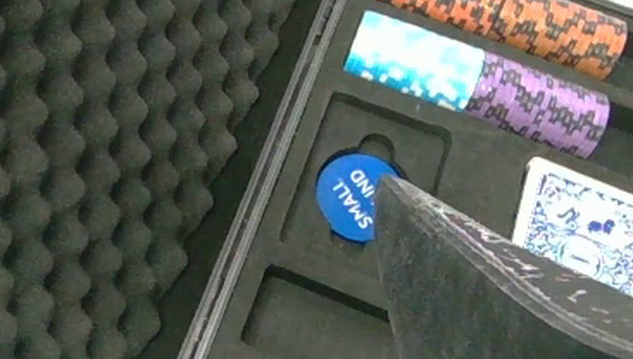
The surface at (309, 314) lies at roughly 0.388 m from the camera.
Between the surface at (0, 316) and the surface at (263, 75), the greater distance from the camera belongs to the surface at (263, 75).
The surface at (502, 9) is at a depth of 0.430 m.
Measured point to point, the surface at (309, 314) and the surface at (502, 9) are 0.199 m apart.
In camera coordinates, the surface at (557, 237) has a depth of 0.397 m.
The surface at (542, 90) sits 0.410 m from the camera.
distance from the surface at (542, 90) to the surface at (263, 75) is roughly 0.146 m
